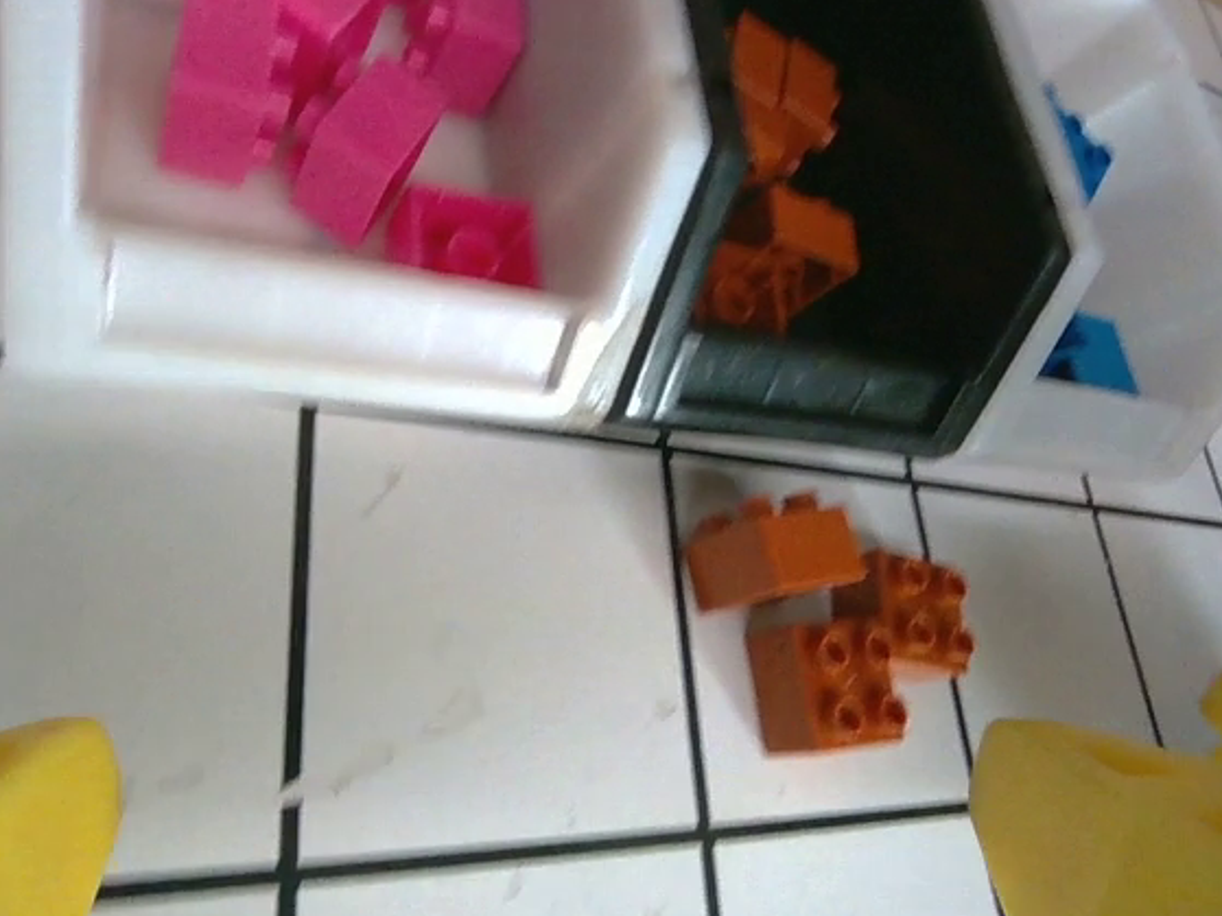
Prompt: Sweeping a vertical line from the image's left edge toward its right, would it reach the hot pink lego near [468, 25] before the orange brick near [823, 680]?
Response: yes

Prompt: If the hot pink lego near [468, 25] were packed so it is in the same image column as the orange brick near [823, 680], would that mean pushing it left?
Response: no

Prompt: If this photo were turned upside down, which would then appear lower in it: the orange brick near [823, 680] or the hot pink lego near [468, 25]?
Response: the hot pink lego

